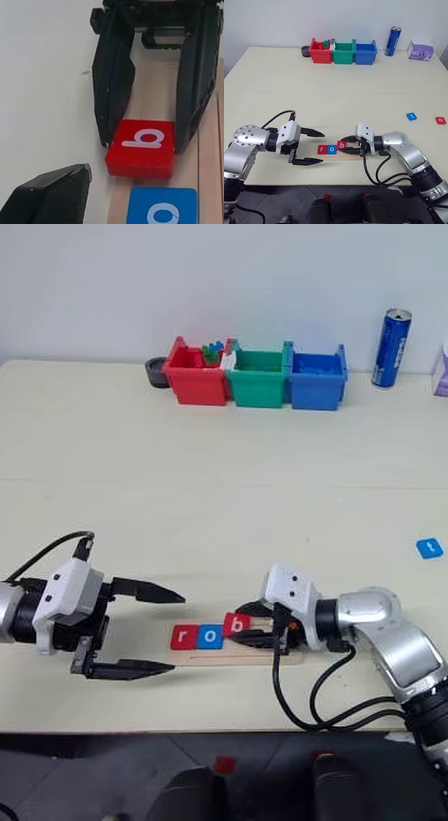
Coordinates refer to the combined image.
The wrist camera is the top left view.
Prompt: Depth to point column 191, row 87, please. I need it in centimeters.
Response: 16.8

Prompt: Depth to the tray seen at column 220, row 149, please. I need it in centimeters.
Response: 18.4

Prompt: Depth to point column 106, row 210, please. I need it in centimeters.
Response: 17.9

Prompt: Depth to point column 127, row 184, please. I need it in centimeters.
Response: 17.9

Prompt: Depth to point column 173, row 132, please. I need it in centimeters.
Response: 17.5

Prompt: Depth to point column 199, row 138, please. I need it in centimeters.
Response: 19.1

